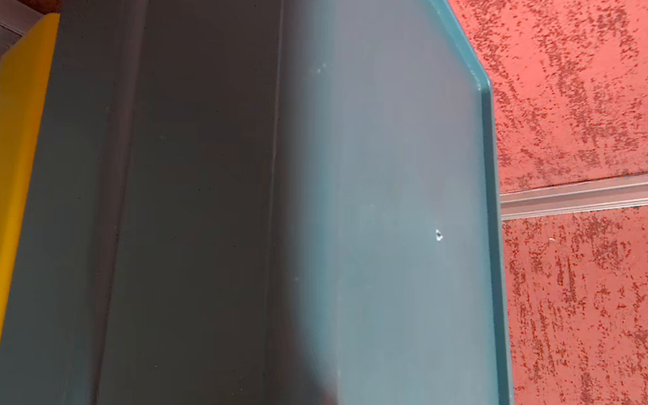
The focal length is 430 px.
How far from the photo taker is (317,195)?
0.094 meters

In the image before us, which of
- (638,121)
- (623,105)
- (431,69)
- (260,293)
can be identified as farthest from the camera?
(638,121)

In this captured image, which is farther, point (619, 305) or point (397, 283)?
point (619, 305)

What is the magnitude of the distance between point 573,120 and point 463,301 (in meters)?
0.353

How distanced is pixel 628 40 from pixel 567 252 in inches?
15.97

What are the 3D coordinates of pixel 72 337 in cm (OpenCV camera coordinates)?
(-7.9, 4.0, 12.3)

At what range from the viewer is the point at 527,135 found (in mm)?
512

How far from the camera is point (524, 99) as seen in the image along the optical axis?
17.07 inches

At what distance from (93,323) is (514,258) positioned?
699 millimetres

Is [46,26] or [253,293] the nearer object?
[253,293]

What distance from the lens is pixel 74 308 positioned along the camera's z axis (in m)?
0.127

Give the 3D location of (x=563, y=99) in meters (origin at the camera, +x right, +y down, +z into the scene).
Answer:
(0.210, -0.086, 0.435)

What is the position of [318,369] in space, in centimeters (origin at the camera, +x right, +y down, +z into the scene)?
(-0.2, 3.1, 8.5)

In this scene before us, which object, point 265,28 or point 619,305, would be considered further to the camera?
point 619,305

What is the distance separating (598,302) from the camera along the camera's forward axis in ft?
2.159

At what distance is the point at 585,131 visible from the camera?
0.505 m

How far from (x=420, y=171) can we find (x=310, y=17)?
0.084 metres

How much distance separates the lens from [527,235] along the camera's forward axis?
2.364 ft

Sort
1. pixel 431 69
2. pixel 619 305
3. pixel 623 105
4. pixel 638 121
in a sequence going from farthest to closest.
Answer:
pixel 619 305, pixel 638 121, pixel 623 105, pixel 431 69

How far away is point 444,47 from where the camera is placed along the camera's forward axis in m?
0.211

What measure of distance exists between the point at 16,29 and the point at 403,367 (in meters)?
0.289

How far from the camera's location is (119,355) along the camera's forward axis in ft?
0.359

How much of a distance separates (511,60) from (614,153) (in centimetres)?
27.8
